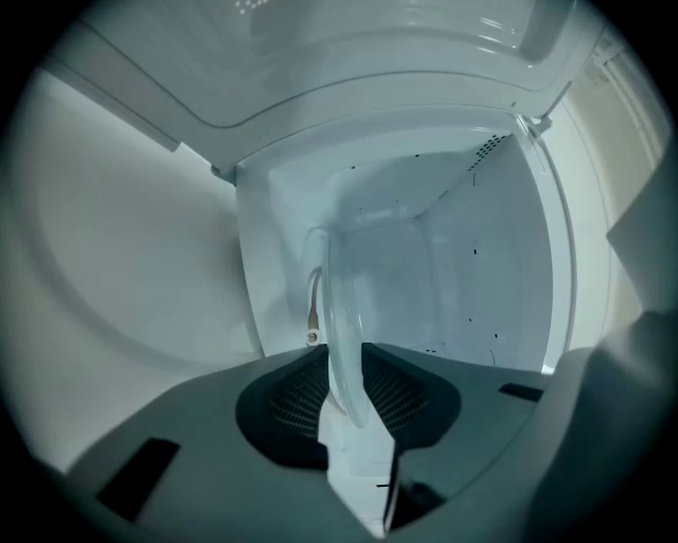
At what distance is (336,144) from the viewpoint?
0.091 metres

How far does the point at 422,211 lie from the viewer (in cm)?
26.4

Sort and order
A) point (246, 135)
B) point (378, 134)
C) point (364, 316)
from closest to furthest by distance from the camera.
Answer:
point (246, 135) < point (378, 134) < point (364, 316)

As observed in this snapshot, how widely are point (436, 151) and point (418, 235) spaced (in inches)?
8.55

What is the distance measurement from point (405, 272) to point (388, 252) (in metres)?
0.053

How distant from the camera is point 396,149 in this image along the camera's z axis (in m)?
0.101

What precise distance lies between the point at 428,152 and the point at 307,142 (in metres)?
0.096

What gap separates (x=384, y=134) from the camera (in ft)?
0.278

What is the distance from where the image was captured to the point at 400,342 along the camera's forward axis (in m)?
0.321

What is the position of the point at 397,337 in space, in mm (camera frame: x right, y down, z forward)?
(125, 151, 323)

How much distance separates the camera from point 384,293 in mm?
327

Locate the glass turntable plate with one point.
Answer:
(343,318)

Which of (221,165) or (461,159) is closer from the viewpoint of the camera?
(221,165)

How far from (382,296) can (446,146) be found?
280 mm

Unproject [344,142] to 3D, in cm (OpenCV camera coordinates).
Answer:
(0.3, -8.4, 9.0)

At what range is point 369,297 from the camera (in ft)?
1.091

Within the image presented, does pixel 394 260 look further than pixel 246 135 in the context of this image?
Yes

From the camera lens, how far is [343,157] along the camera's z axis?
10.6cm
